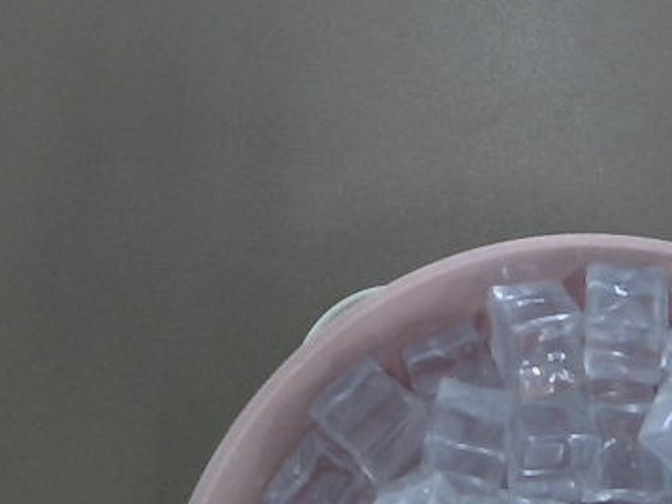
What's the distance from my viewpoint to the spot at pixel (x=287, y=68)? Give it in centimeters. Around 35.1 centimeters
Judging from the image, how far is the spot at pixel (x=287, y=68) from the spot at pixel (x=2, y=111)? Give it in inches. Around 4.4 inches
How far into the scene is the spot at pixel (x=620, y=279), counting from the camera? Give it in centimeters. Around 21.6 centimeters
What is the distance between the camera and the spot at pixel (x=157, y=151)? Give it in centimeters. Around 34.3 centimeters
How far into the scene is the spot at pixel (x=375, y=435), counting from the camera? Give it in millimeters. Around 228 millimeters
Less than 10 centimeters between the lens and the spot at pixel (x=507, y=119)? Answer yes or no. No
